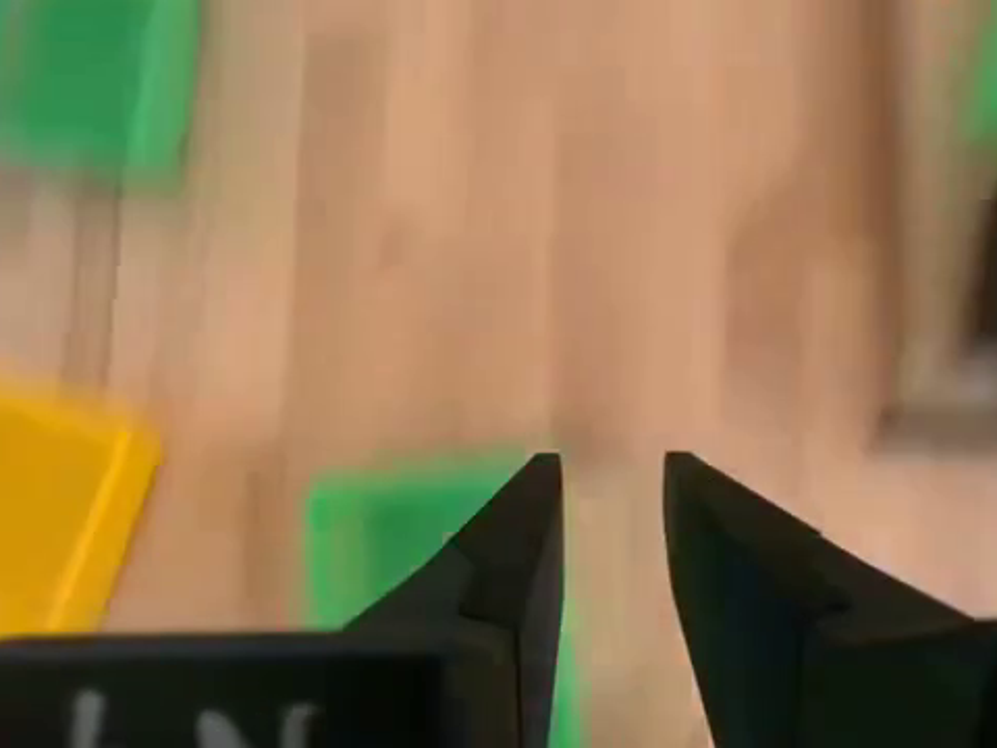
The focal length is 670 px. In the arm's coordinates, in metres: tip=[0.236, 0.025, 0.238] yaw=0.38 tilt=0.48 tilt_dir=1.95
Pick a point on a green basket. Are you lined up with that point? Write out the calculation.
Green basket: at (385, 516)
Going straight down, the gripper lands at: (573, 462)
Offset right in the picture ≈ -0.101 m
Offset up in the picture ≈ -0.030 m
Picture right, in the arm's axes = (cos(yaw), sin(yaw)) = (cos(0.38), sin(0.38)) = (0.929, 0.371)
Picture up, in the arm's axes = (-sin(yaw), cos(yaw)) = (-0.371, 0.929)
Move = offset right × picture right + offset up × picture up = -0.101 × (0.929, 0.371) + (-0.030) × (-0.371, 0.929) = (-0.083, -0.065) m
Target = tip + move = (0.236, 0.025) + (-0.083, -0.065) = (0.153, -0.040) m
Length of the move = √((-0.083)² + (-0.065)²) = 0.105 m
Lined up (within 0.02 m)? 0.105 ≥ 0.02, so no
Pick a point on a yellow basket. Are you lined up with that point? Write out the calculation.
Yellow basket: at (25, 466)
Going straight down, the gripper lands at: (573, 462)
Offset right in the picture ≈ -0.282 m
Offset up in the picture ≈ -0.003 m
Picture right, in the arm's axes = (cos(yaw), sin(yaw)) = (cos(0.38), sin(0.38)) = (0.929, 0.371)
Picture up, in the arm's axes = (-sin(yaw), cos(yaw)) = (-0.371, 0.929)
Move = offset right × picture right + offset up × picture up = -0.282 × (0.929, 0.371) + (-0.003) × (-0.371, 0.929) = (-0.261, -0.107) m
Target = tip + move = (0.236, 0.025) + (-0.261, -0.107) = (-0.025, -0.082) m
Length of the move = √((-0.261)² + (-0.107)²) = 0.282 m
Lined up (within 0.02 m)? 0.282 ≥ 0.02, so no
